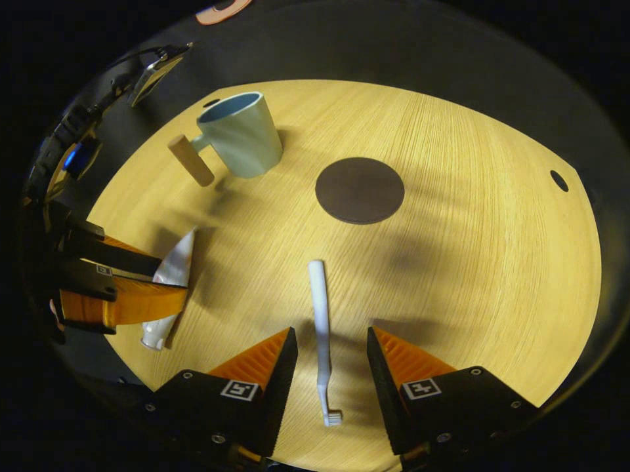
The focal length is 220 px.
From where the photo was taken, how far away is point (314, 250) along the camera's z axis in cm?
19.2

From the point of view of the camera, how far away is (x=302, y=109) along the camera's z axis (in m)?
0.315

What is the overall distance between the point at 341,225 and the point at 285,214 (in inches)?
2.35

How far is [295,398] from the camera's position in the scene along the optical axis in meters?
0.134

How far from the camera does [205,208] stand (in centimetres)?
23.9

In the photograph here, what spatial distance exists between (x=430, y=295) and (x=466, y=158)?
0.726 feet

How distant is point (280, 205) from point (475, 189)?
232mm

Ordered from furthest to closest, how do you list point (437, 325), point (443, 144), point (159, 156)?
point (159, 156), point (443, 144), point (437, 325)

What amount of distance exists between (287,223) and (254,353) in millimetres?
142

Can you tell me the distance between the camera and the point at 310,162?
0.241m

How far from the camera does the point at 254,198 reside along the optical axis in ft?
0.761

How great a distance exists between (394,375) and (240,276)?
0.541 feet

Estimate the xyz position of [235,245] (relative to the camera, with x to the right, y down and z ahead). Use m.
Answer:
(-0.082, 0.011, 0.209)

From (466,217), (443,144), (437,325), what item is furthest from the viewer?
(443,144)

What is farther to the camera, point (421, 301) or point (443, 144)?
point (443, 144)

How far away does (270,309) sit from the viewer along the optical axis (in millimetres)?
175

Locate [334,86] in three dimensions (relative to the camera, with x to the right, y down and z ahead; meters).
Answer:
(0.036, -0.383, 0.360)

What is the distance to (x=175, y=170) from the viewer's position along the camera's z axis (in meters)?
0.296

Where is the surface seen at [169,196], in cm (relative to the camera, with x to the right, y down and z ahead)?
(-22.7, -7.0, 26.5)

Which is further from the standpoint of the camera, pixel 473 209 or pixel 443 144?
pixel 443 144

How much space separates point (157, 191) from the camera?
28.0 centimetres

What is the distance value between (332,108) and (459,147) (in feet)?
0.722
